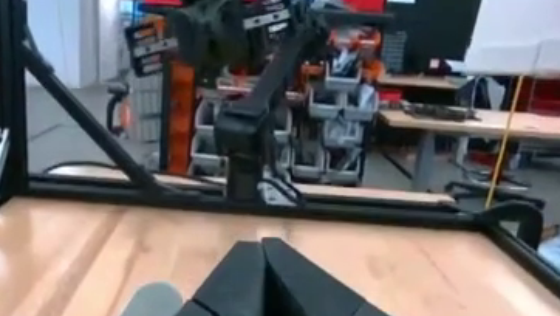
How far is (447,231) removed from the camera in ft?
2.517

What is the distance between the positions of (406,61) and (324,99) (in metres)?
1.848

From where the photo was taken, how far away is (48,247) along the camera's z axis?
22.41 inches

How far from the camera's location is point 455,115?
8.259ft

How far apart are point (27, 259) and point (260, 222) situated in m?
0.324

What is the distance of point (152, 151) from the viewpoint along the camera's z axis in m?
2.732

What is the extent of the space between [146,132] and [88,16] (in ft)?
8.413

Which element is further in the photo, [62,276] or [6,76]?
[6,76]

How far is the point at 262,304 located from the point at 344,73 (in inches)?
85.18

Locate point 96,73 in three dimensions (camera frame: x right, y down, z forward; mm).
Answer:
(-1833, -844, 4809)

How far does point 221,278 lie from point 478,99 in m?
3.787

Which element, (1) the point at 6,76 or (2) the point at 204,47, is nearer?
(2) the point at 204,47

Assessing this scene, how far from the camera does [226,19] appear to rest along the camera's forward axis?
20.65 inches

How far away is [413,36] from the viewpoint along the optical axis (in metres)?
3.842

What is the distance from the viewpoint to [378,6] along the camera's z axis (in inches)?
90.25

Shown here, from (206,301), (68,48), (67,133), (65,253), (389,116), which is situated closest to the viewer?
(206,301)

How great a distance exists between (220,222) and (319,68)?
62.37 inches

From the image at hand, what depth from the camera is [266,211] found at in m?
0.750

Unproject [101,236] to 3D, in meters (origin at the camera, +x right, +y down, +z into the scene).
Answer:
(-0.230, 0.101, 0.616)

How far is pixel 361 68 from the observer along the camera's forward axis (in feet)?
7.207

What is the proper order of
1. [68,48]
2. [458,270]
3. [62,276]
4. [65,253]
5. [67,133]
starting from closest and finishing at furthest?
1. [62,276]
2. [65,253]
3. [458,270]
4. [67,133]
5. [68,48]

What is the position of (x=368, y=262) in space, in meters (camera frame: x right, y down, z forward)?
(0.107, 0.130, 0.636)

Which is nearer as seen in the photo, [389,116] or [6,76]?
[6,76]
